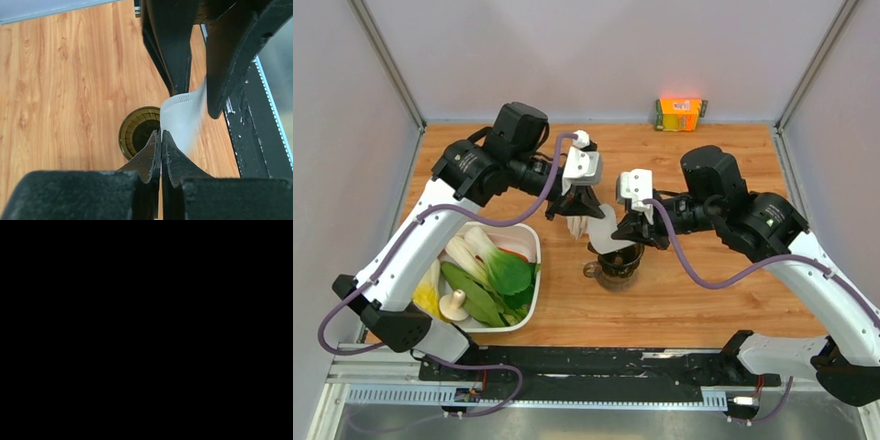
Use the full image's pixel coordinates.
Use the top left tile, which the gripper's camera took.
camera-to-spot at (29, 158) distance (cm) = 55
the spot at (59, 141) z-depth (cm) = 55
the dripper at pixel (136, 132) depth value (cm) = 38
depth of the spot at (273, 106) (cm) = 48
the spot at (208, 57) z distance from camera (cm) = 15
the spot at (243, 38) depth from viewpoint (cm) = 11
